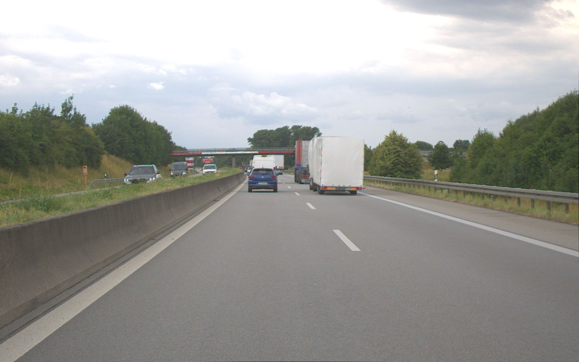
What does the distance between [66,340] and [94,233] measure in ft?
20.0

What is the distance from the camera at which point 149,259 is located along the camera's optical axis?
16338 mm

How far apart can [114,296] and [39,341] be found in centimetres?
292

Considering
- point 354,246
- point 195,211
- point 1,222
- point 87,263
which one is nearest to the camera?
point 1,222

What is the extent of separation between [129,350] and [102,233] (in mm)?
7298

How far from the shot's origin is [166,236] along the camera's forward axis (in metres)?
21.4

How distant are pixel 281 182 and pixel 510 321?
4823cm

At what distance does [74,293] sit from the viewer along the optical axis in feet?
39.2

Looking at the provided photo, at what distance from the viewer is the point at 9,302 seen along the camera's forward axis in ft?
32.2

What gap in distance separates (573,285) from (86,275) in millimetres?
6195

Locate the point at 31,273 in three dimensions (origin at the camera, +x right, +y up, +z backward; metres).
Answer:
(-2.75, -1.02, -11.08)

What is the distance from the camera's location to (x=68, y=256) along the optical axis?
12.9 meters

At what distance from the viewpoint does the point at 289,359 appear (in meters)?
8.05

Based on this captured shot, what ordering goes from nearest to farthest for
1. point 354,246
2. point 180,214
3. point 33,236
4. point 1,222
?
point 33,236 < point 1,222 < point 354,246 < point 180,214

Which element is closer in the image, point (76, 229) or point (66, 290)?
point (66, 290)

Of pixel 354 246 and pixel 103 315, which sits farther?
pixel 354 246

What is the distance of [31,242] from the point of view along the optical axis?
11201 mm

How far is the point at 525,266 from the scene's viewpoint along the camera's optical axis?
1546cm

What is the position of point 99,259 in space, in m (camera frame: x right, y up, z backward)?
(-2.62, -1.14, -14.39)

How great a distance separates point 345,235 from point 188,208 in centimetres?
793

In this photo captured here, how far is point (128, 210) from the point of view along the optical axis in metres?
18.3

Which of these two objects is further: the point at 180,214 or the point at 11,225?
the point at 180,214

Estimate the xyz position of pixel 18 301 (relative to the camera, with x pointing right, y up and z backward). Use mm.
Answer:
(-2604, -1194, -10004)
